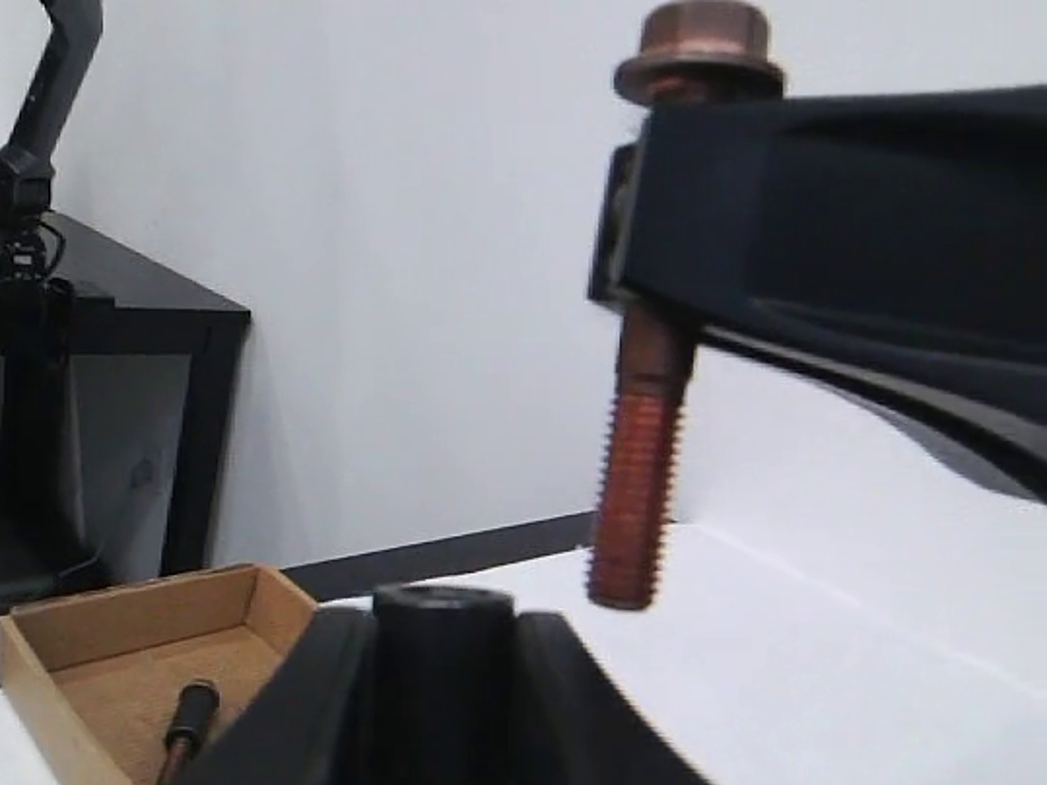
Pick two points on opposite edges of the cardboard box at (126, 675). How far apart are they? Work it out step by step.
Real span ≈ 16.3 cm
Edge pixels: (32, 737), (282, 575)
Apparent span = √((282 - 32)² + (737 - 575)²) = 298 px
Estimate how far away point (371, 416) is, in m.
1.262
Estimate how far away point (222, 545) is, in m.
1.586
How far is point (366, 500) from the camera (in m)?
1.282
